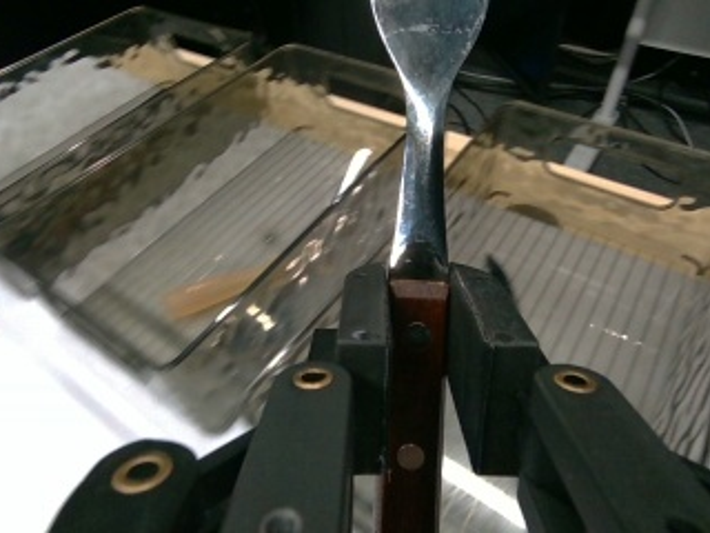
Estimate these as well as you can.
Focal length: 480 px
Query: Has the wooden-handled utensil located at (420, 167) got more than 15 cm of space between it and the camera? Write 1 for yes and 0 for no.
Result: 0
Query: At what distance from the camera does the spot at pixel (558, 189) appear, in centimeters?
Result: Its depth is about 33.5 cm.
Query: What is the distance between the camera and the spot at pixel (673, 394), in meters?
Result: The depth is 0.233 m.
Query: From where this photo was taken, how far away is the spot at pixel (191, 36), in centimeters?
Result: 45.1 cm, roughly.
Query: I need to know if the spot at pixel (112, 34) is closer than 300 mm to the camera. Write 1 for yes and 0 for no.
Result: 0
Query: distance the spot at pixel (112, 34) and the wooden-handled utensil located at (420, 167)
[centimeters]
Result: The distance is about 48.4 cm.
